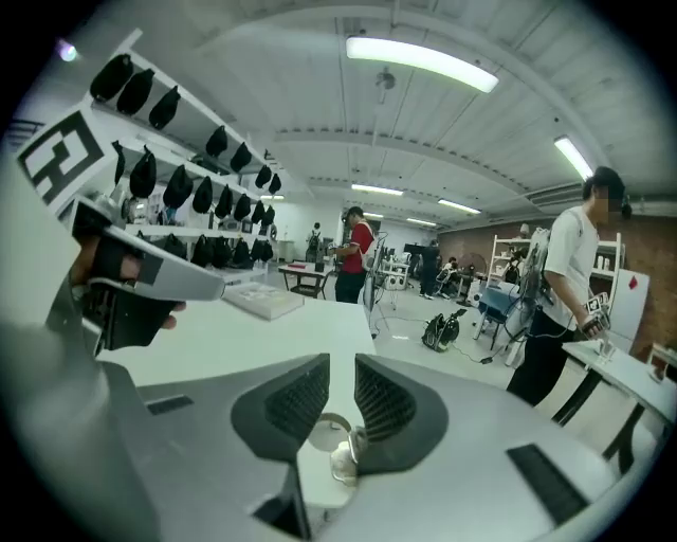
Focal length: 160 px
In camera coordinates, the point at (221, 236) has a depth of 1096mm.
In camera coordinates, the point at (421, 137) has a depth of 1845mm.
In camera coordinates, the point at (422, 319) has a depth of 2620mm.
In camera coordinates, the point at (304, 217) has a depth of 4460mm.
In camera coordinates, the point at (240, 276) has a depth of 1474mm.
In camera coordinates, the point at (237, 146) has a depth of 1022mm.
